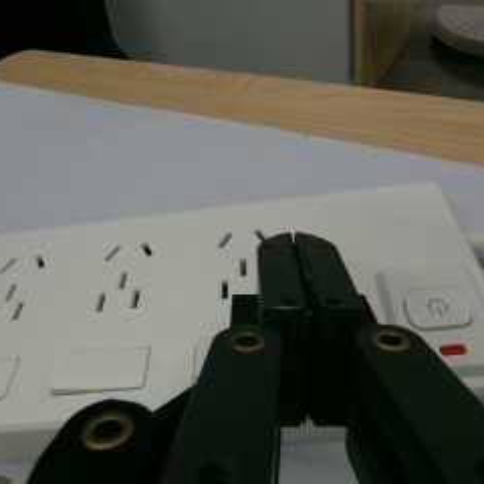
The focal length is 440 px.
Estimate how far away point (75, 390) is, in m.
0.129
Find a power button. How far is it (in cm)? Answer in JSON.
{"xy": [438, 309], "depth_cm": 12.7}
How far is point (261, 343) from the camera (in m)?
0.070
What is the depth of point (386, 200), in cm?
16.6
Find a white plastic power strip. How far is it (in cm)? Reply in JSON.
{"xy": [53, 319], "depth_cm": 15.0}
